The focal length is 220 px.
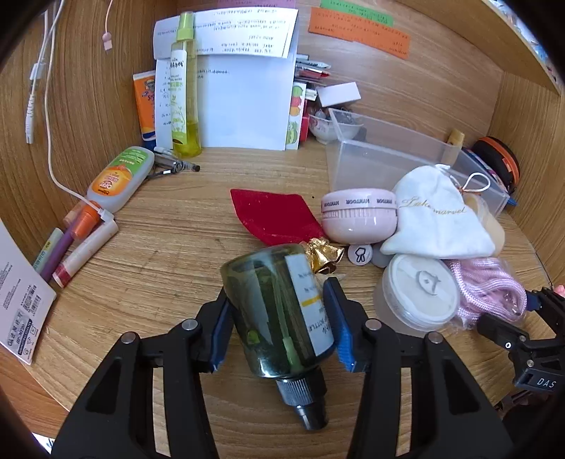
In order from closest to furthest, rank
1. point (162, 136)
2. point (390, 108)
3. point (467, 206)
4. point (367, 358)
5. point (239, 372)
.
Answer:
point (367, 358), point (239, 372), point (467, 206), point (162, 136), point (390, 108)

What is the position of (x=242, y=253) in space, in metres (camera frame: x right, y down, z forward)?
(-0.031, 0.020, 0.166)

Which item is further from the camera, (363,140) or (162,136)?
(363,140)

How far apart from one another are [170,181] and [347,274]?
8.72 inches

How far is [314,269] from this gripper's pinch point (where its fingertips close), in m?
0.026

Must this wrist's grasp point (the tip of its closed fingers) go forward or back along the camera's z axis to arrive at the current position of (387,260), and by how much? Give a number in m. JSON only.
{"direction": "forward", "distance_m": 0.026}

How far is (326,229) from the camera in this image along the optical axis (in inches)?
6.22

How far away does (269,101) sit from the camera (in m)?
0.273

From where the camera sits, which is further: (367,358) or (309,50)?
(309,50)

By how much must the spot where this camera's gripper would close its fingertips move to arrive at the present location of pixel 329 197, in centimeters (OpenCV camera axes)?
(3.5, -5.7, 2.4)

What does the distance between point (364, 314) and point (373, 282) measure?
81 millimetres

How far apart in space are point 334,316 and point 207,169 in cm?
23.8

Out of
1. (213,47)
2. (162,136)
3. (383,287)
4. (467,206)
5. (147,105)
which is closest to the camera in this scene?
(383,287)

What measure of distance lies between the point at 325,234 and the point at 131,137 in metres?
0.310

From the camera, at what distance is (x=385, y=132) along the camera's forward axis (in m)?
0.303

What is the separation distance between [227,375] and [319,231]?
11.7 cm

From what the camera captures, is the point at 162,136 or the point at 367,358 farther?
the point at 162,136

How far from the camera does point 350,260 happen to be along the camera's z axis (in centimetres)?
16.8

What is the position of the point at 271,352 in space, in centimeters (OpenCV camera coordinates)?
(-0.4, 5.1, 7.8)

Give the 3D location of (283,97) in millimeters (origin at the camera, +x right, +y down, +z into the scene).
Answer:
(2, -185, 269)

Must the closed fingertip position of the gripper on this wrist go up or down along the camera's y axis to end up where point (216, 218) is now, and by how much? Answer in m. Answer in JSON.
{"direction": "up", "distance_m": 0.043}

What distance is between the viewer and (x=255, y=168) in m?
0.273

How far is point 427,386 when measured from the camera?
1.73 inches

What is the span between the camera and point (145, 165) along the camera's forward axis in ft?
0.724

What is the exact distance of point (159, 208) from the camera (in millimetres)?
196

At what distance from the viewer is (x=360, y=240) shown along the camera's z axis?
0.148m

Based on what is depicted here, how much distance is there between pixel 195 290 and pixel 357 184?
0.179 m
